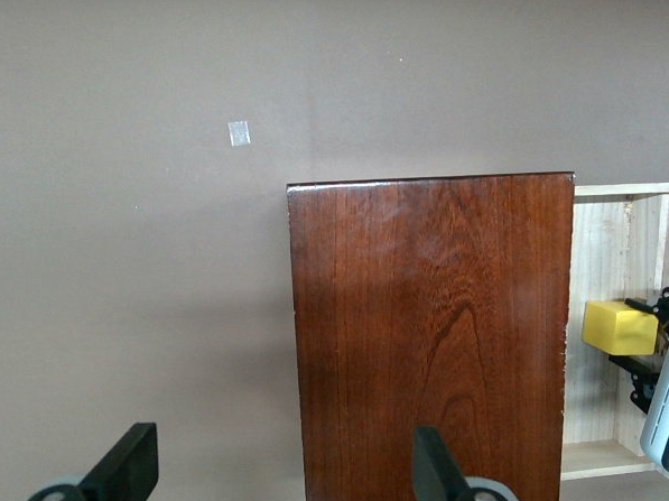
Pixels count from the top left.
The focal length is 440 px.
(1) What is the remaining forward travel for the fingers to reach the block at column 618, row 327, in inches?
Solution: The block at column 618, row 327: 11.5 in.
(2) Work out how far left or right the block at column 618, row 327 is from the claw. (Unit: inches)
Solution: Best guess: 13.1 in right.
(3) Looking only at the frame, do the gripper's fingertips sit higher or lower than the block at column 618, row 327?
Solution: In the frame, the gripper's fingertips appear lower than the block at column 618, row 327.
